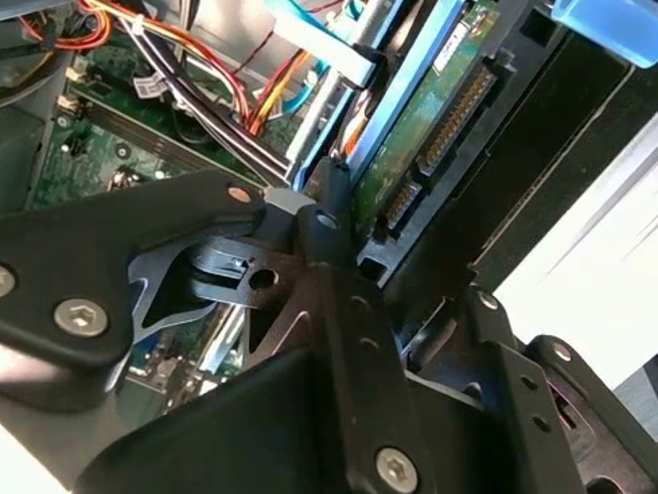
Quick check: how far is point x=532, y=11 from point x=331, y=466? Use meters. Format: JSON
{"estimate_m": 0.087}

depth from camera for point x=331, y=466
Use meters. Format: JSON
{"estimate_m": 0.065}

What's the distance from my viewpoint to point x=246, y=384? Use meters. Format: JSON
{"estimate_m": 0.075}

Tell me if point x=38, y=124 is farther away than point x=357, y=463. Format: JSON
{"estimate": true}

If I drew a straight line from point x=357, y=463 to point x=246, y=384, how long would it be? Use meters. Format: JSON
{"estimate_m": 0.020}

How far into the scene is point x=467, y=102, counting from the camera? Use meters. Format: JSON
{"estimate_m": 0.109}

In the actual world, point x=560, y=392 is how far from point x=467, y=102? Use meters. Format: JSON
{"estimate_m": 0.063}

Find the distance between point x=532, y=11 and the camera. Use meters. Format: JSON
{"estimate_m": 0.099}

